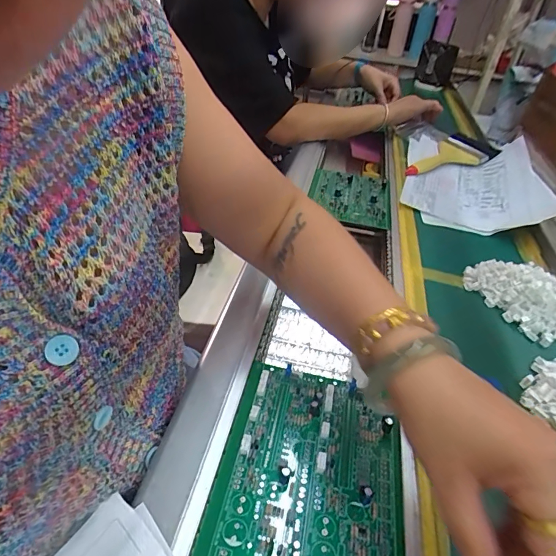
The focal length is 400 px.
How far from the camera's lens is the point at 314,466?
307mm

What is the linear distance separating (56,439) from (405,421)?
0.197 m

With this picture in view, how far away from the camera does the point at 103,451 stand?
27.6 centimetres

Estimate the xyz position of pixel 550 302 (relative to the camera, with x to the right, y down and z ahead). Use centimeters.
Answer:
(30.9, 2.7, 45.0)

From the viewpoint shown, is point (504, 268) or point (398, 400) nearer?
point (398, 400)

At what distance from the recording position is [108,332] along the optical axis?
243 mm

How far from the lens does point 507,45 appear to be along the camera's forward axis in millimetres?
1532

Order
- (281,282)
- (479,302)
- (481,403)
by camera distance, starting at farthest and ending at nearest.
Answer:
(479,302), (281,282), (481,403)

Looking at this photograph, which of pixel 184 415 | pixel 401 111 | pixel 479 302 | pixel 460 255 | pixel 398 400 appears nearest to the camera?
pixel 398 400

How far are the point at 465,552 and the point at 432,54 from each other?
1502 mm

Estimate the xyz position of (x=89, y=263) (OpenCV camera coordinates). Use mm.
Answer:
(-111, -8, 232)

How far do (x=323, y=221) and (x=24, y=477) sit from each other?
0.270 meters

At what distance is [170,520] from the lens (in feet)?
0.859

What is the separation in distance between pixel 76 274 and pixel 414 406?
20.3 centimetres

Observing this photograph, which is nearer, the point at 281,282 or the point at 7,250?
the point at 7,250

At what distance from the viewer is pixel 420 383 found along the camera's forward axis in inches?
8.65

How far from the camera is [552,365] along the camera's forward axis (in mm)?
391

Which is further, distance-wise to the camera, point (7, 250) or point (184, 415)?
point (184, 415)

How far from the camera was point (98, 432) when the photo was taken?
0.272 meters

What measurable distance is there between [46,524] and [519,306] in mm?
480

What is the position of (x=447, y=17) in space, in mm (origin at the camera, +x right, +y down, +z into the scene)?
(703, -1082, 1649)

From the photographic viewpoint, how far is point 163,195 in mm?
277

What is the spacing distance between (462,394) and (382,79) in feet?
3.413
